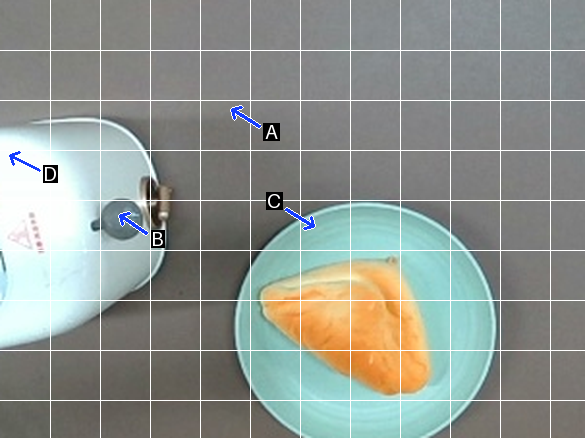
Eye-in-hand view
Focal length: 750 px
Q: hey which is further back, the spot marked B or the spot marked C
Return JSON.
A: {"estimate": "spot marked C"}
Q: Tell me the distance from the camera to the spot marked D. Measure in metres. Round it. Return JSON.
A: {"estimate_m": 0.43}
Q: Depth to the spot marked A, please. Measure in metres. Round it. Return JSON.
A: {"estimate_m": 0.57}
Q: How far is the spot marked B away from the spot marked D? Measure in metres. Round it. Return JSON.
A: {"estimate_m": 0.07}
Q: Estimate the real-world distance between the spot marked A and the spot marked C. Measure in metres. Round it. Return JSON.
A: {"estimate_m": 0.11}
